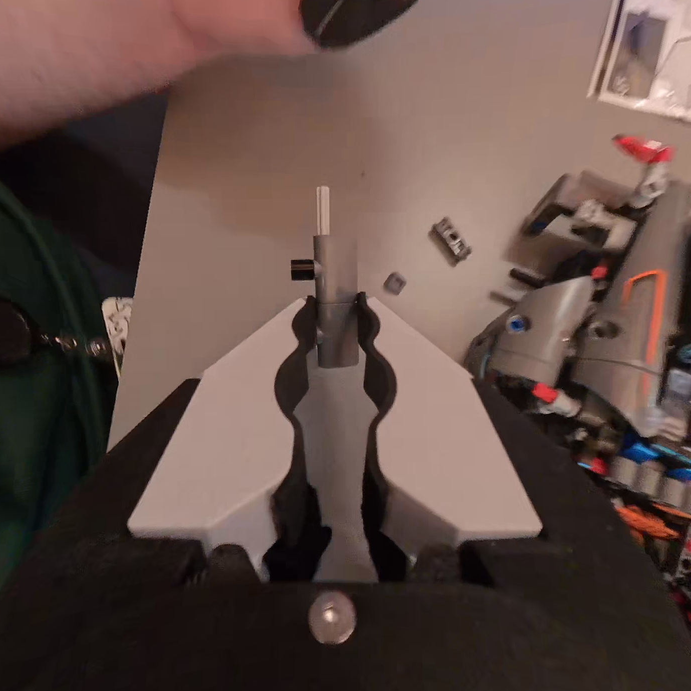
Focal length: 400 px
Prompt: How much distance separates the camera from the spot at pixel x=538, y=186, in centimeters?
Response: 21.7

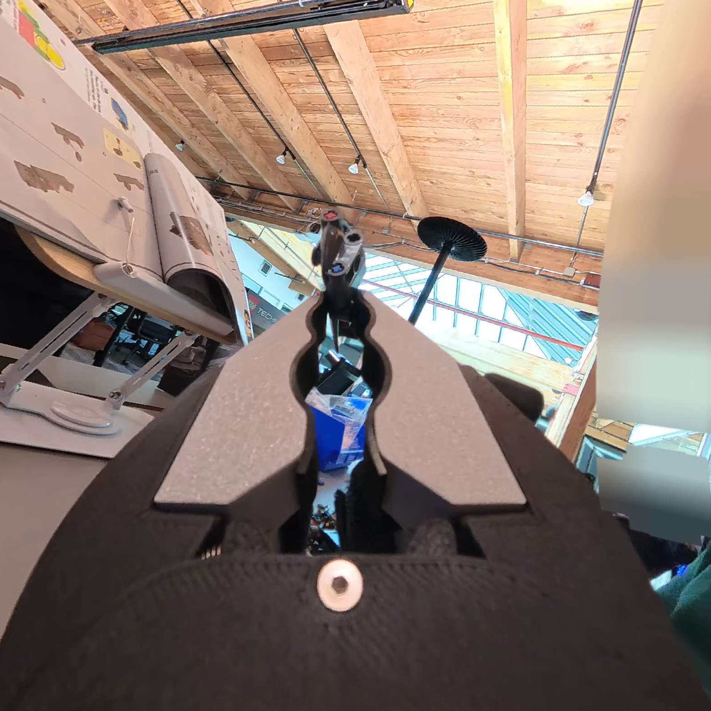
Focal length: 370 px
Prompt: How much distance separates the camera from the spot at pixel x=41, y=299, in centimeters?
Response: 93.5

